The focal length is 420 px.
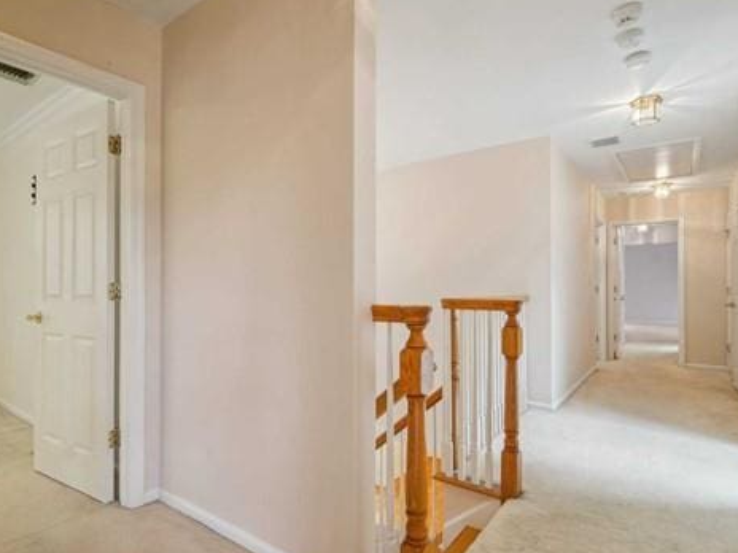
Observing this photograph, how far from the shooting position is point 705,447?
2.84 meters

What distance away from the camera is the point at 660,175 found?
200 inches

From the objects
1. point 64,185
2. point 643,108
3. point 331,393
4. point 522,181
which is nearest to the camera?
point 331,393

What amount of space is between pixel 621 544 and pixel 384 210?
3.86 metres

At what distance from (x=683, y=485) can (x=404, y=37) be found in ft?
9.65

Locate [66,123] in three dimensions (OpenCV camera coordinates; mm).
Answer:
(-1779, -892, 2528)

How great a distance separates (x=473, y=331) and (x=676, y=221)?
17.7 ft

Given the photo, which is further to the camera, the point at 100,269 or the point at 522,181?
the point at 522,181

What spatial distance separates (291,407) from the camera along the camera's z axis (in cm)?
160

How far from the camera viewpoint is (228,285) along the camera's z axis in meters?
1.88

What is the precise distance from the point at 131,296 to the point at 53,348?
816mm

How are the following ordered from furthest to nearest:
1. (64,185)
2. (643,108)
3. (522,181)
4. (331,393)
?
(522,181)
(643,108)
(64,185)
(331,393)

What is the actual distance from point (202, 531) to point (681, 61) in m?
3.66

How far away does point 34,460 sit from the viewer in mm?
2591

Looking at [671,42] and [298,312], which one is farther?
[671,42]

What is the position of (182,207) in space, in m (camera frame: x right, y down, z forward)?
(-0.93, -0.34, 2.12)

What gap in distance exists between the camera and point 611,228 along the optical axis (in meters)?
6.51

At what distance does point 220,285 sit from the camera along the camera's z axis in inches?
75.5

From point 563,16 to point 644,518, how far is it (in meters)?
2.49

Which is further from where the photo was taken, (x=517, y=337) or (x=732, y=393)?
(x=732, y=393)

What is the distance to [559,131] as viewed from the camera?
3.70m

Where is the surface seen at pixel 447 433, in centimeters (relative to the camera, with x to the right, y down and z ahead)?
(48, 97, 252)

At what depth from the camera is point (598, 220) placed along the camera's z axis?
229 inches
